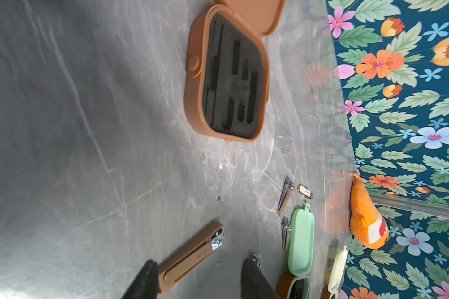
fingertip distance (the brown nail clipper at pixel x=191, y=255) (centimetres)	10
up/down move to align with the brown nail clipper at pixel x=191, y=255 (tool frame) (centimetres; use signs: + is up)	-8
